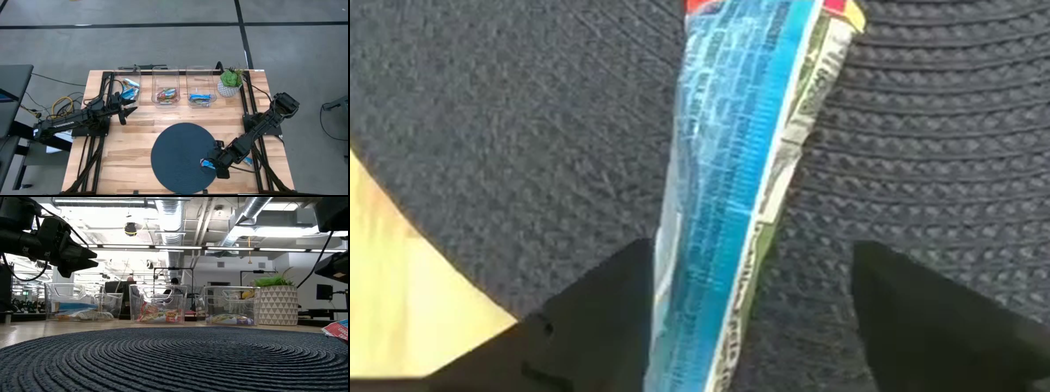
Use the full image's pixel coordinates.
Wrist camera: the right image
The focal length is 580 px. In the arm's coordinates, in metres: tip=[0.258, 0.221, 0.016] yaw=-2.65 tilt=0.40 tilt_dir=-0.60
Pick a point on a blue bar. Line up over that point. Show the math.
Blue bar: at (725, 224)
Spot straight below the gripper: (754, 261)
Offset right in the image ≈ -0.005 m
Offset up in the image ≈ 0.007 m
Image right, in the arm's axes = (cos(yaw), sin(yaw)) = (cos(-2.65), sin(-2.65)) = (-0.882, -0.472)
Image up, in the arm's axes = (-sin(yaw), cos(yaw)) = (0.472, -0.882)
Move = offset right × image right + offset up × image up = -0.005 × (-0.882, -0.472) + 0.007 × (0.472, -0.882) = (0.008, -0.004) m
Target = tip + move = (0.258, 0.221) + (0.008, -0.004) = (0.266, 0.217) m
Distance to move = √(0.008² + (-0.004)²) = 0.009 m
Lined up before moving (within 0.02 m)? 0.009 < 0.02, so yes
